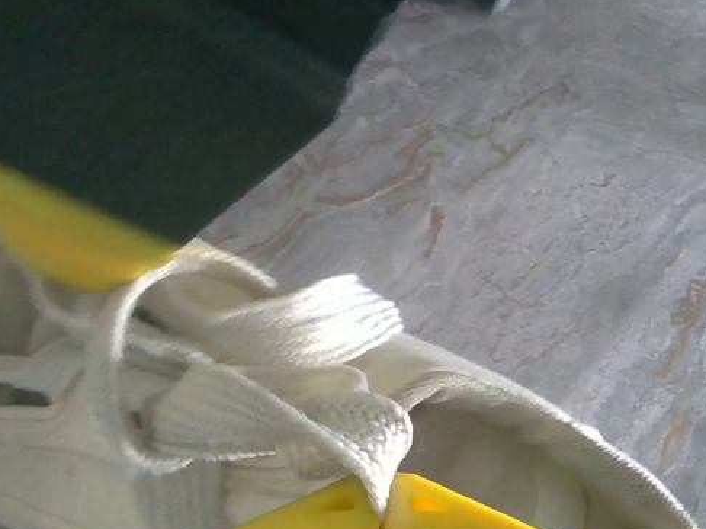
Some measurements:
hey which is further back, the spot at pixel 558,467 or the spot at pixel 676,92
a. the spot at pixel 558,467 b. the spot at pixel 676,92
b
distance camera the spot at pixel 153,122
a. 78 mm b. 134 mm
a
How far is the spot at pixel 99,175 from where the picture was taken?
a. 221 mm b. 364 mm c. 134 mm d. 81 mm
d
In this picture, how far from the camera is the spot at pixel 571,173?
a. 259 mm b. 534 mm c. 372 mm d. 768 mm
a
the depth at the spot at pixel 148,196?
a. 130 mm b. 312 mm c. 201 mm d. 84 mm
d
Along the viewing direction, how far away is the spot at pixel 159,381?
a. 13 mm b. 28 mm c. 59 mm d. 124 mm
d
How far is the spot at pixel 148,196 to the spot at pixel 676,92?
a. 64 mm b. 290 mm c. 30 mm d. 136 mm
b
